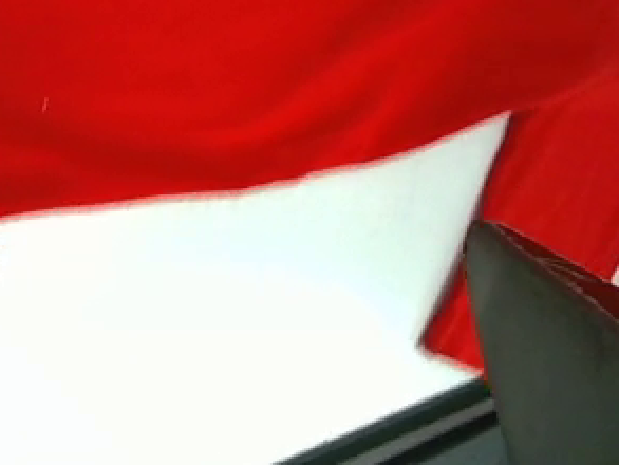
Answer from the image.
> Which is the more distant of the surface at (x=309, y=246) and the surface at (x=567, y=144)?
The surface at (x=567, y=144) is more distant.
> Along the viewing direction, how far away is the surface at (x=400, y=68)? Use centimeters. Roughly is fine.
I'd estimate 33 cm.
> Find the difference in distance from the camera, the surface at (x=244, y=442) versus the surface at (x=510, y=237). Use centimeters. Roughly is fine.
Around 23 cm deeper.
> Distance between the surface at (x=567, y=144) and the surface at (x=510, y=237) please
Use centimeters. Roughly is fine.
Straight line: 32 cm.
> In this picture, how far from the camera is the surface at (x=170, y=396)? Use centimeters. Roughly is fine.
32 cm, roughly.
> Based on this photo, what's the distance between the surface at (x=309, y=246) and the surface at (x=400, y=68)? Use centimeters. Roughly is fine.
About 8 cm, straight-line.
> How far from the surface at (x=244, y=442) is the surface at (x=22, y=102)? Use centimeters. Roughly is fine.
approx 19 cm
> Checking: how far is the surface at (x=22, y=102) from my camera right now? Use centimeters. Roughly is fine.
23 cm or so.
